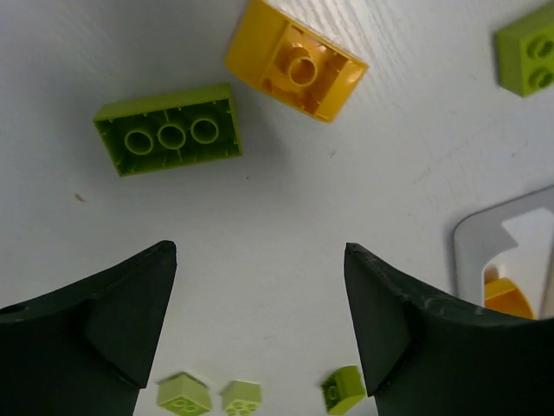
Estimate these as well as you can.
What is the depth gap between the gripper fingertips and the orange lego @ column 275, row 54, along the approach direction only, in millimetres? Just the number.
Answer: 59
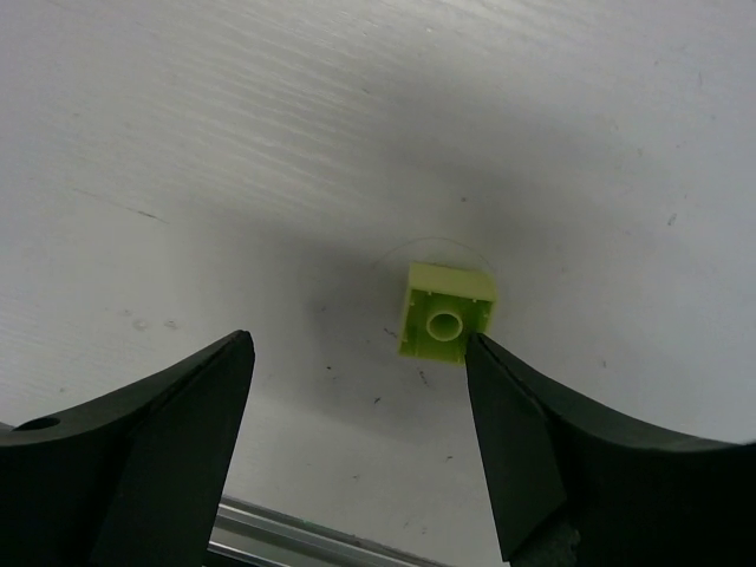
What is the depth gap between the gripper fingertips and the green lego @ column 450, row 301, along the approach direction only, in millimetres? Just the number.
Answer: 20
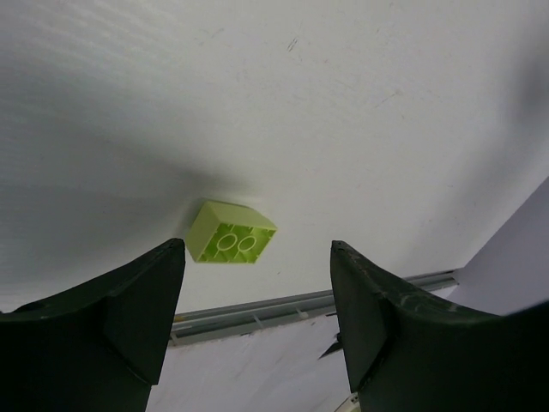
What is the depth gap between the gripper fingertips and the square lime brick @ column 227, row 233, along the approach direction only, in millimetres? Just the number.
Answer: 30
